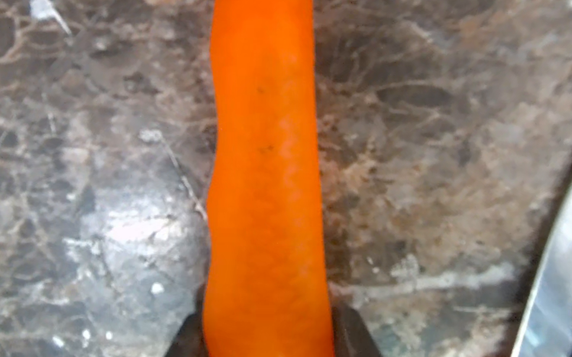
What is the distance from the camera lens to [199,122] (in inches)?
3.25

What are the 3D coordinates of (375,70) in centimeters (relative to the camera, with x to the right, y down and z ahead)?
(1.8, -2.0, 7.8)

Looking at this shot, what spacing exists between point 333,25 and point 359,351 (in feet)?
0.195

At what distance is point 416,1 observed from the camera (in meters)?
0.072

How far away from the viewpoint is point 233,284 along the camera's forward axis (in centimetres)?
8.1

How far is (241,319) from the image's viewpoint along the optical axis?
0.271ft

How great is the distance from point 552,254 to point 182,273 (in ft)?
0.271

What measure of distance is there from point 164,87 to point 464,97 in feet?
0.200

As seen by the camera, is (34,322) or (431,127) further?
(34,322)

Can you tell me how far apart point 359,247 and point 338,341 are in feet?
0.062

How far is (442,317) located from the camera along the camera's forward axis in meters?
0.103

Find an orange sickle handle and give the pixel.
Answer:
[262, 61]

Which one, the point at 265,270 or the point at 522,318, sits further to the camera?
the point at 522,318

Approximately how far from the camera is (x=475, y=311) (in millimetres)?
102

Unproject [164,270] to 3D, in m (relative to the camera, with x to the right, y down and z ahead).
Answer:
(-0.029, 0.020, 0.098)

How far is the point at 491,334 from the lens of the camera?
10.5cm

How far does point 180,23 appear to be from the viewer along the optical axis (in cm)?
7.4
